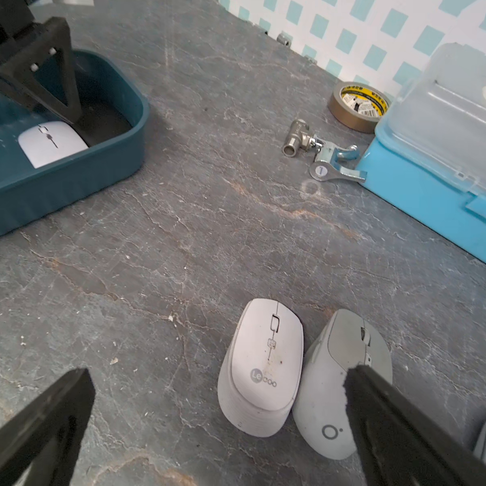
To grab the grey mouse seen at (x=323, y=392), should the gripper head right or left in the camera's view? right
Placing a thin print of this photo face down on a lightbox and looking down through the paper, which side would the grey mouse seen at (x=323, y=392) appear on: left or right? left
